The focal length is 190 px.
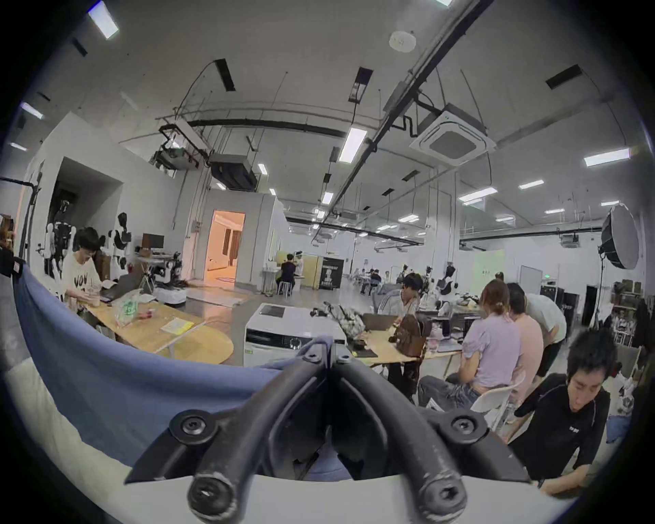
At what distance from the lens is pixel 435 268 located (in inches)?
218.50

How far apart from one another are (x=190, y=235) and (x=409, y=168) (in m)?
7.645

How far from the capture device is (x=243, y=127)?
4.682 m

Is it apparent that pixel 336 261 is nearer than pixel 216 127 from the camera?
No

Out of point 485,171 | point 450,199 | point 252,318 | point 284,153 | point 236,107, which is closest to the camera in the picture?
point 252,318

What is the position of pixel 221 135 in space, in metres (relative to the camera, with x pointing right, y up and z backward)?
(-3.291, 3.933, -4.584)

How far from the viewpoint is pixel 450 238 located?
5537mm

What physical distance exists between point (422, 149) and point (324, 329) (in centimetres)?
300.2

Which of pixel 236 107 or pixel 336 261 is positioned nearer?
pixel 236 107

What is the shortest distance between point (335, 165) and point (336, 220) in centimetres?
226.4

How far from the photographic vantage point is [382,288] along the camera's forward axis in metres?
2.277

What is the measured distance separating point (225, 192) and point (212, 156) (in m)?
1.549

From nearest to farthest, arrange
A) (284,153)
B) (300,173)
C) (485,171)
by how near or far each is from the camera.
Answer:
(485,171), (284,153), (300,173)

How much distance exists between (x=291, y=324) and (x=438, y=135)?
2974 millimetres

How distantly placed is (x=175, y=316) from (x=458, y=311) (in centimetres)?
248.8

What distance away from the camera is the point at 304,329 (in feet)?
3.701

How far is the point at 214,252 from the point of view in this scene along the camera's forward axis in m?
5.820

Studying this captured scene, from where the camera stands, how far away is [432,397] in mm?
957

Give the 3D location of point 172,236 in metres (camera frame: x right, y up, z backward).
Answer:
(-4.522, 0.750, -4.475)

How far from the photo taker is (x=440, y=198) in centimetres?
557.8

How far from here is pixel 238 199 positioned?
5490 millimetres

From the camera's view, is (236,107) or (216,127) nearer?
(236,107)

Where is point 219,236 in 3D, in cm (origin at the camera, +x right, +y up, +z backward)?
(-363.5, 86.2, -584.0)
